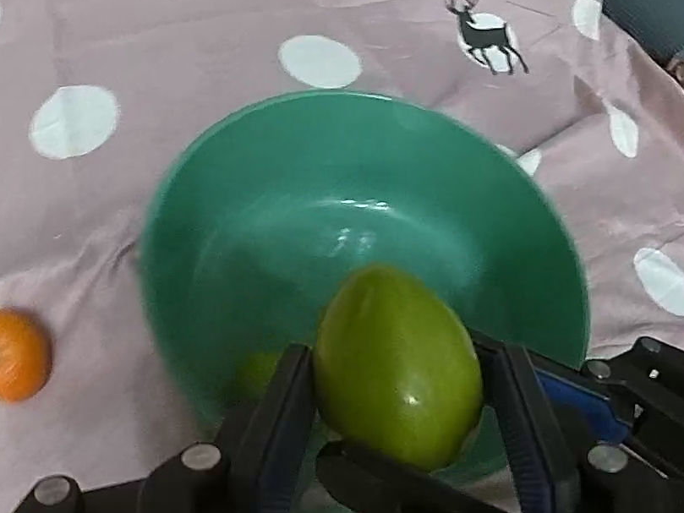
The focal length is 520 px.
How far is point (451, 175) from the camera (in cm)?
30.8
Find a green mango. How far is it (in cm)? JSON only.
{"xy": [395, 362], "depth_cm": 10.3}
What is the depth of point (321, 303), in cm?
28.7
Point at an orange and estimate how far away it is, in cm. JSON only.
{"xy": [10, 346], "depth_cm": 18.0}
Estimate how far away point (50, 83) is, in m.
0.307
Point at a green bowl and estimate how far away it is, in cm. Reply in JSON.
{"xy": [301, 190], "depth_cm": 30.3}
